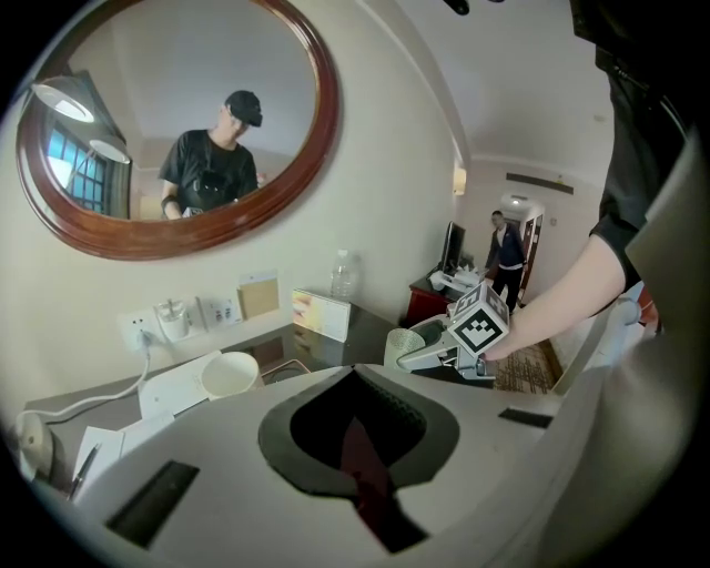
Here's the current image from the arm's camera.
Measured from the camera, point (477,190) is 287.3 cm away.
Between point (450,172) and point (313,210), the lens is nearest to point (313,210).
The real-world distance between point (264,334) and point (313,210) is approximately 37.9 cm.
